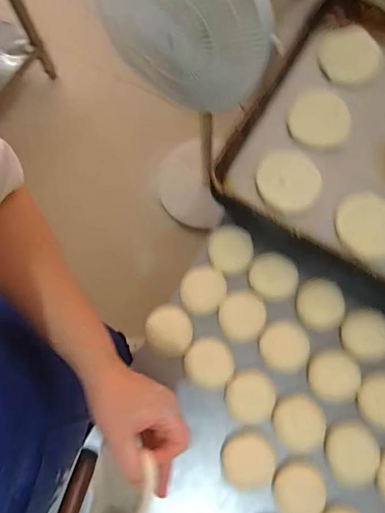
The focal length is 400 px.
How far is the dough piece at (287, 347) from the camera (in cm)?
56.1
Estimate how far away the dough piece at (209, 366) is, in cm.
54.8
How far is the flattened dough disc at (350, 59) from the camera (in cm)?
63.2
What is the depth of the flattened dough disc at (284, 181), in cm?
58.3
